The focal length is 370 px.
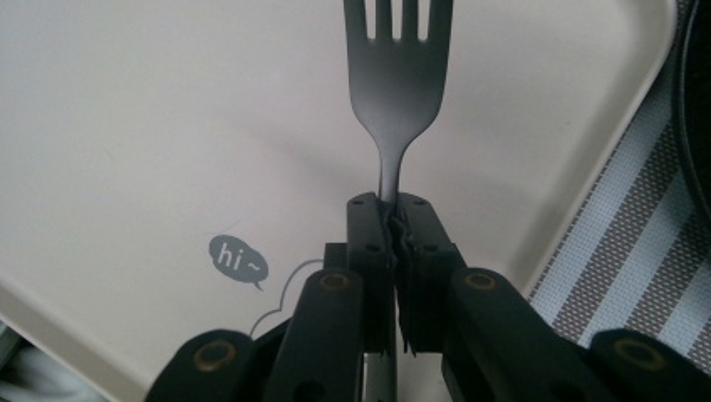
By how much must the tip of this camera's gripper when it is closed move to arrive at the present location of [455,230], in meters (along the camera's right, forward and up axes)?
(0.033, 0.041, -0.006)

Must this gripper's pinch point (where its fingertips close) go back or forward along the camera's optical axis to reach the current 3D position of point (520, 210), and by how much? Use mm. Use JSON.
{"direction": "forward", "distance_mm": 35}

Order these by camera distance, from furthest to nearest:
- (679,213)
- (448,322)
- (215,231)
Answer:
(215,231)
(679,213)
(448,322)

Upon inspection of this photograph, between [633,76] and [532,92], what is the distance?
0.113 feet

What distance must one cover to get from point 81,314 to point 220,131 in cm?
12.2

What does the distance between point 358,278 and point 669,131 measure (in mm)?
146

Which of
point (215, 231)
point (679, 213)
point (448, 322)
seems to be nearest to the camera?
point (448, 322)

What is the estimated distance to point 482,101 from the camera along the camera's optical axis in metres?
0.15

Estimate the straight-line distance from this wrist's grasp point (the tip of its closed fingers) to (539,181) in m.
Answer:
0.07

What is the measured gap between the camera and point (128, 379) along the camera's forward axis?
0.18 metres

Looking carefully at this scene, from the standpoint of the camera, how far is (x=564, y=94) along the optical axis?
14.4 cm

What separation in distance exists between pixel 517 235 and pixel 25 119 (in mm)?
257

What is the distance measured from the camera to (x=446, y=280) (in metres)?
0.07

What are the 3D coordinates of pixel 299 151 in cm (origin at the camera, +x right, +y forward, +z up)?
(-2.5, 16.7, 2.2)

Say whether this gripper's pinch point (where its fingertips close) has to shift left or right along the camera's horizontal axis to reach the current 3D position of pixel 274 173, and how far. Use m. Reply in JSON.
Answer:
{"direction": "left", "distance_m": 0.046}

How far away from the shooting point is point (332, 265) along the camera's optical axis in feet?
0.28

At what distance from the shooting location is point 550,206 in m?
0.14

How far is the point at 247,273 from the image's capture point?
0.17 m

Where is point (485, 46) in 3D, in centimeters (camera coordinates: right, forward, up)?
(5.4, 15.0, 6.4)

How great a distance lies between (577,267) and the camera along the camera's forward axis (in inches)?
5.73

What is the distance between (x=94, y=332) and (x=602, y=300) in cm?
23.8

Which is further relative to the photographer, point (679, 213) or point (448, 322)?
point (679, 213)

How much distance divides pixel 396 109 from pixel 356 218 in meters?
0.03

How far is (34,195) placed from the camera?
196mm

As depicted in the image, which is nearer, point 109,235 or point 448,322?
point 448,322

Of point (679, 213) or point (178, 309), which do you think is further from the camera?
point (178, 309)

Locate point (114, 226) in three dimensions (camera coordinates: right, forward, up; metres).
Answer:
(-0.123, 0.186, -0.013)
